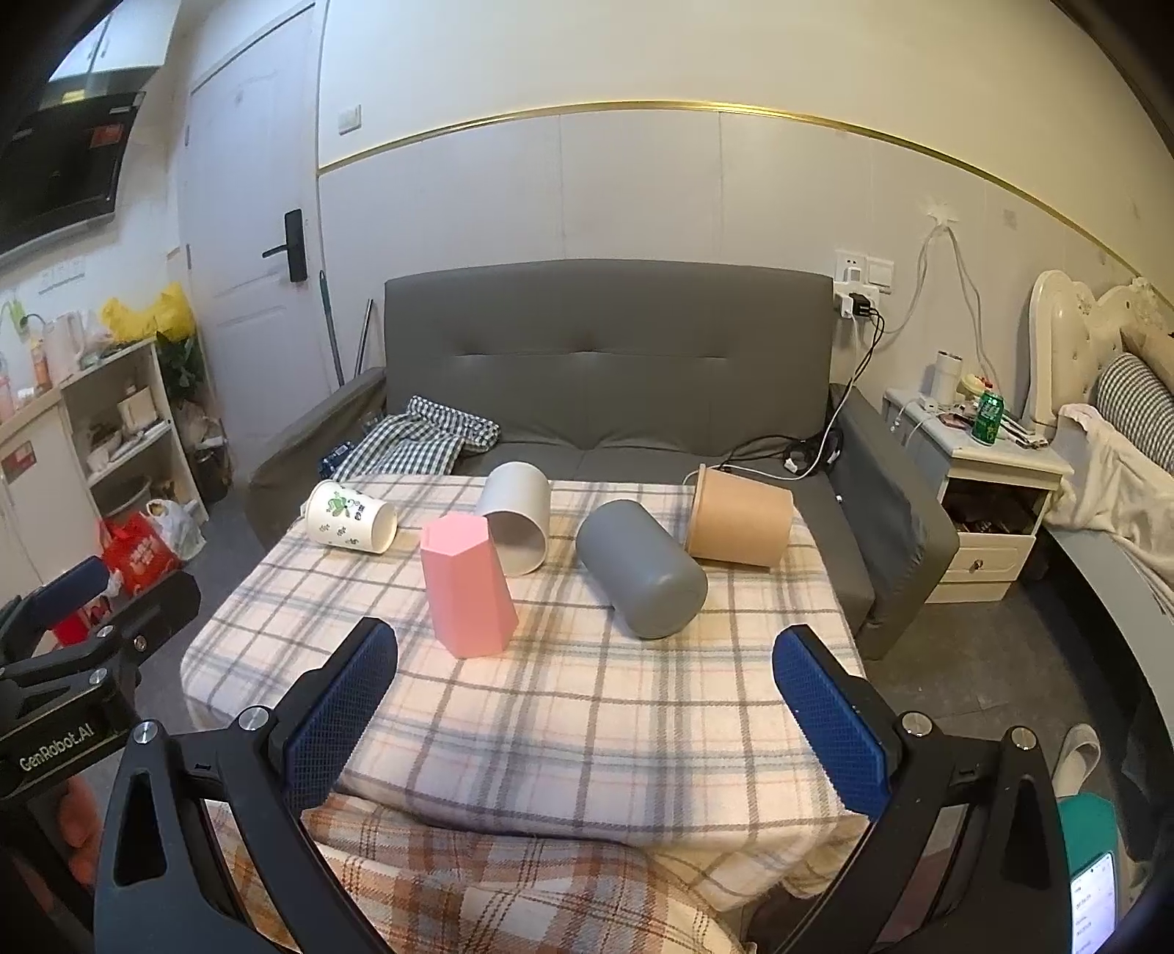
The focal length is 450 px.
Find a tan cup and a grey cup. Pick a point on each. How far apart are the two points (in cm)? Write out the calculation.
Tan cup: at (739, 521), depth ≈ 36.5 cm
Grey cup: at (654, 584), depth ≈ 30.5 cm
Difference in the image plane ≈ 9.1 cm
Depth difference = 36.5 - 30.5 = 6.0 cm
Straight-line distance = √(difference in the image plane² + depth difference²) = √(9.1² + 6.0²) = 10.9 cm
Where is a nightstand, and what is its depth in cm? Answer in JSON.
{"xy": [972, 488], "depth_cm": 82.9}
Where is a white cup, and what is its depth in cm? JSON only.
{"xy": [344, 518], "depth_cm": 40.0}
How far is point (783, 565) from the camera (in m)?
0.401
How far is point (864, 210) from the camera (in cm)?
81.4
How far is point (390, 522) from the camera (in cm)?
43.9
